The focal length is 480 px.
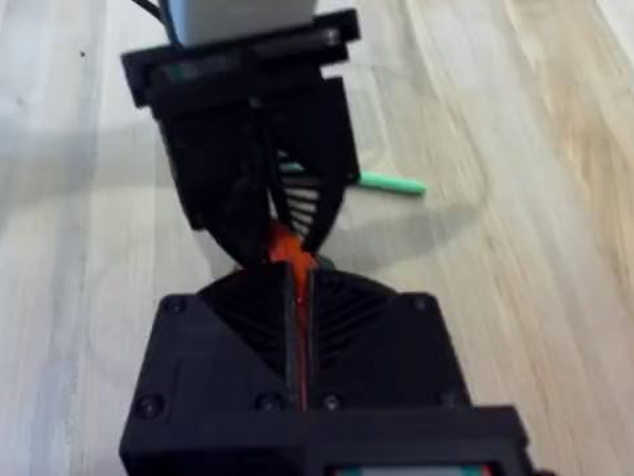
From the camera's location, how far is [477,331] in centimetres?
32.3

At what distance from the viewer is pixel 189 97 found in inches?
7.43

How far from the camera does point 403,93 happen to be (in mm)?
405

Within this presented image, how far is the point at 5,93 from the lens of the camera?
0.380 meters

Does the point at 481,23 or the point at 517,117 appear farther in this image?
the point at 481,23

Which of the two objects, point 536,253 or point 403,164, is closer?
point 536,253

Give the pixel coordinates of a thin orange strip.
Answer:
[289,250]

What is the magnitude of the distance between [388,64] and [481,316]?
8.92 inches

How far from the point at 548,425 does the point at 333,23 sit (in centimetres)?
26.3

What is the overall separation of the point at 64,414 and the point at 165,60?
0.222m

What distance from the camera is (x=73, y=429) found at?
281 mm

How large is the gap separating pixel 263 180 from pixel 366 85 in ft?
0.710

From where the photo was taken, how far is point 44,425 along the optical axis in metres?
0.281

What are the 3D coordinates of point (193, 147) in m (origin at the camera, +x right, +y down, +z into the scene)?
(-0.054, -0.039, 0.206)

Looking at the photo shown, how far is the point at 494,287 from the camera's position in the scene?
337 millimetres

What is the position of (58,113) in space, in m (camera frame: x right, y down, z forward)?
(-0.206, -0.100, 0.375)

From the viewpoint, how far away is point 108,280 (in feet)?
1.050

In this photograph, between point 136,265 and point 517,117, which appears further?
point 517,117
